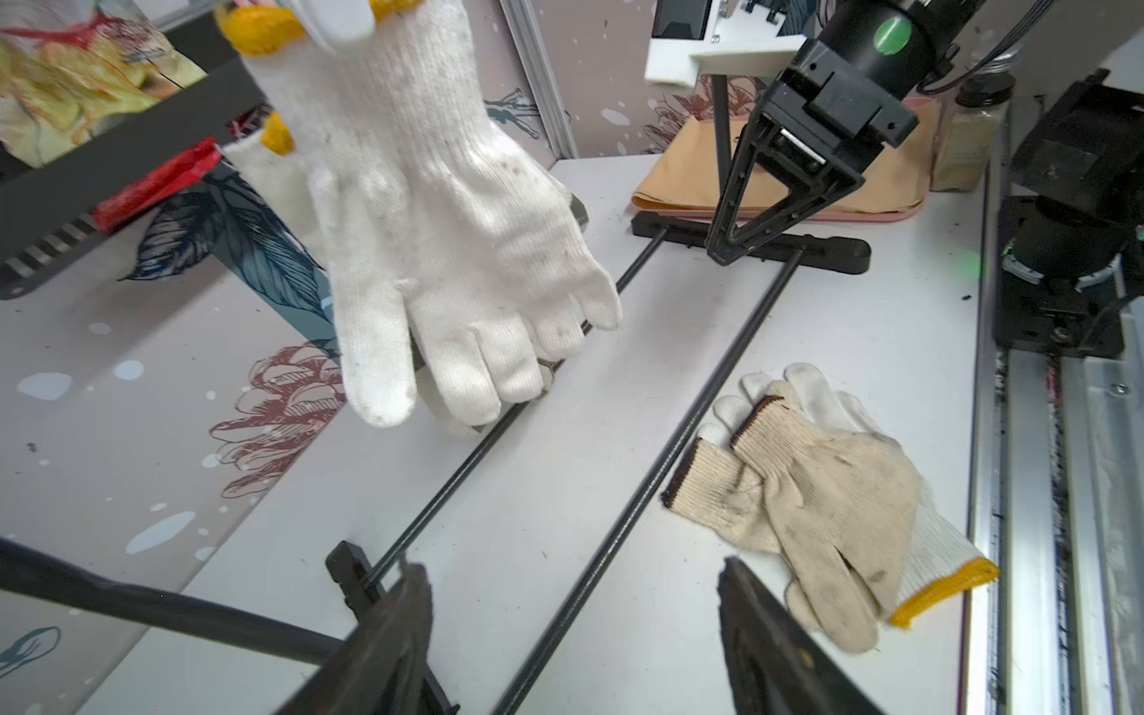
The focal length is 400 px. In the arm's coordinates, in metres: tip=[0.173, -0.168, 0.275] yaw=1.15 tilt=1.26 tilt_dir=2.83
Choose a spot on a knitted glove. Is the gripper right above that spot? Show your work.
Knitted glove: at (454, 254)
Where the gripper would land: (700, 699)
Error right in the image: about -0.067 m
Error up in the image: about 0.160 m
Image right, in the arm's axes = (cos(yaw), sin(yaw)) = (cos(1.15), sin(1.15)) = (0.408, 0.913)
Image up, in the arm's axes = (-sin(yaw), cos(yaw)) = (-0.913, 0.408)
Move = error right * image right + error up * image up = -0.067 * (0.408, 0.913) + 0.160 * (-0.913, 0.408) = (-0.173, 0.004) m
New position = tip + move = (0.173, -0.168) + (-0.173, 0.004) = (0.000, -0.164) m
Length of the move = sqrt((-0.173)^2 + 0.004^2) = 0.173 m
Lined up (within 0.02 m)? 0.173 >= 0.02, so no
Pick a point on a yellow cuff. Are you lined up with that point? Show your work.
Yellow cuff: at (979, 572)
Where the gripper would land: (700, 699)
Error right in the image: about 0.190 m
Error up in the image: about 0.052 m
Image right, in the arm's axes = (cos(yaw), sin(yaw)) = (cos(1.15), sin(1.15)) = (0.408, 0.913)
Image up, in the arm's axes = (-sin(yaw), cos(yaw)) = (-0.913, 0.408)
Move = error right * image right + error up * image up = 0.190 * (0.408, 0.913) + 0.052 * (-0.913, 0.408) = (0.030, 0.195) m
New position = tip + move = (0.173, -0.168) + (0.030, 0.195) = (0.203, 0.027) m
Length of the move = sqrt(0.030^2 + 0.195^2) = 0.197 m
Lined up (within 0.02 m)? 0.197 >= 0.02, so no
